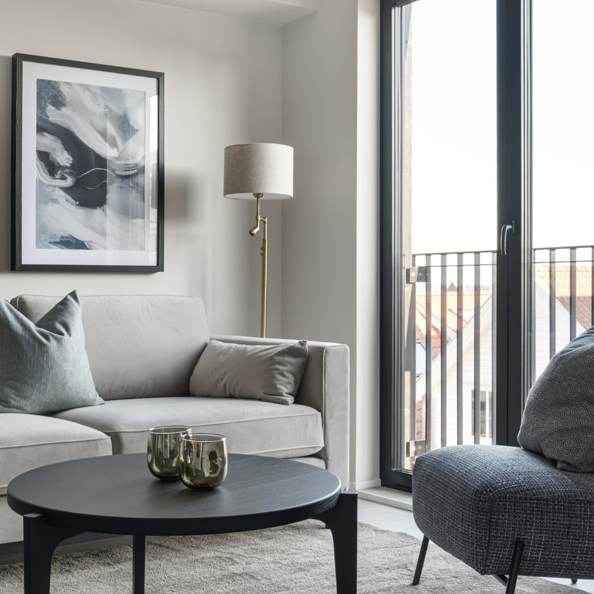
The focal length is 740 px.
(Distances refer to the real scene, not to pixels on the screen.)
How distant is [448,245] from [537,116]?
2.29ft

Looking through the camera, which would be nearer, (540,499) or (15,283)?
(540,499)

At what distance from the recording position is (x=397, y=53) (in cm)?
368

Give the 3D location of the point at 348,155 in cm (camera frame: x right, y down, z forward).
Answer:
(26, -71, 369)

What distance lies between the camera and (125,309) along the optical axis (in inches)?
129

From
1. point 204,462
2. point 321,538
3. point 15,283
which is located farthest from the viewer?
point 15,283

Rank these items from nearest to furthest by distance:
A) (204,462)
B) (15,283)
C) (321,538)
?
1. (204,462)
2. (321,538)
3. (15,283)

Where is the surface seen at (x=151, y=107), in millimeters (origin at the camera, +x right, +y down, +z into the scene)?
(-731, -951, 3686)

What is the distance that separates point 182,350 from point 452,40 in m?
1.89

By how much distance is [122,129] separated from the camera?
3607mm

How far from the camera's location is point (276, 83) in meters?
4.13

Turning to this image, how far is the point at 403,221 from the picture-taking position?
12.0 ft

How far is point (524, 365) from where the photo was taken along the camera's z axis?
9.93 feet

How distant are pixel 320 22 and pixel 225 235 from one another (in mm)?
1224

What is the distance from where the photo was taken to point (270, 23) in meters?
4.09

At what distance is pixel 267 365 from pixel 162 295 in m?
0.77

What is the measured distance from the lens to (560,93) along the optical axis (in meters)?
2.91

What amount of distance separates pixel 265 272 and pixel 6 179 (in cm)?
130

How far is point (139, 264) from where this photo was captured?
3.65 meters

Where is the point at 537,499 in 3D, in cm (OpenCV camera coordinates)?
(59, 50, 180)

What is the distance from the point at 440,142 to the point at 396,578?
1997mm

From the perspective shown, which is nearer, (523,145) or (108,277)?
(523,145)

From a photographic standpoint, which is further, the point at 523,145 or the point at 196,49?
the point at 196,49
